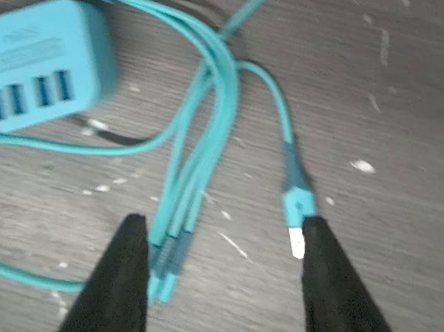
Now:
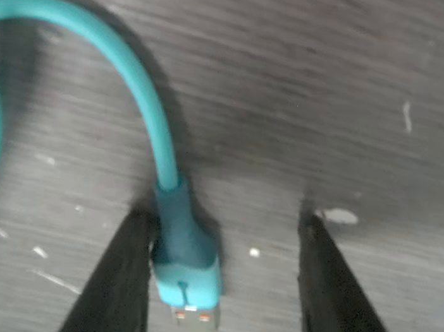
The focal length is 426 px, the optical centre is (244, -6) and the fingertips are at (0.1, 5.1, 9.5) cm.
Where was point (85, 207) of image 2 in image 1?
[252, 175]
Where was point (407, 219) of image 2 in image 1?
[393, 165]
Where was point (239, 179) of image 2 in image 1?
[317, 146]
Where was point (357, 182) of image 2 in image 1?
[365, 142]
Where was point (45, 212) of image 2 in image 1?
[234, 181]
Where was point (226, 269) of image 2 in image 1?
[317, 205]
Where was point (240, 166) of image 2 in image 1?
[316, 138]
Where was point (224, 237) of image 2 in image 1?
[314, 186]
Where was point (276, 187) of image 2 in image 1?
[332, 149]
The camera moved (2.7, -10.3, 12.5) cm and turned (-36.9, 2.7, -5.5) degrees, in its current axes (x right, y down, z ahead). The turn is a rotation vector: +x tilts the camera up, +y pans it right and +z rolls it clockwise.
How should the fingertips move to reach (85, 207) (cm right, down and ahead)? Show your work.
Same point in image 1: (252, 175)
Lens distortion: small
Corrected for the turn = (252, 175) rotated by (36.9, -2.7, 5.5) degrees = (228, -112)
Shift in y = -112 - 207 = -319 px
Pixels from centre = -112 - (-6) = -106 px
Depth = (focal length * move down - pixels from centre * move ahead) / shift = (426 * (-10.3) - (-106) * 12.5) / (-319) = (-4387.8 - (-1325)) / (-319) = -3062.8 / (-319) = 9.6 cm
Right of the camera ≈ -3.6 cm
Down from the camera ≈ 4.5 cm
Offset = (right, down, depth) - fingertips = (-3.6, 4.5, 9.6) - (0.1, 5.1, 9.5) = (-3.7, -0.6, 0.1) cm
Would closing now pinch that exact spot? maybe
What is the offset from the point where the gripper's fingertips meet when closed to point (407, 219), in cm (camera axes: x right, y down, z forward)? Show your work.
Same point in image 1: (393, 165)
Lens distortion: small
Corrected for the turn = (393, 165) rotated by (36.9, -2.7, 5.5) degrees = (361, -108)
Shift in y = -108 - 219 = -327 px
Pixels from centre = -108 - (-6) = -102 px
Depth = (focal length * move down - pixels from centre * move ahead) / shift = (426 * (-10.3) - (-102) * 12.5) / (-327) = (-4387.8 - (-1275)) / (-327) = -3112.8 / (-327) = 9.5 cm
Right of the camera ≈ 3.7 cm
Down from the camera ≈ 4.7 cm
Offset = (right, down, depth) - fingertips = (3.7, 4.7, 9.5) - (0.1, 5.1, 9.5) = (3.6, -0.4, 0.0) cm
Would closing now pinch that exact spot? maybe
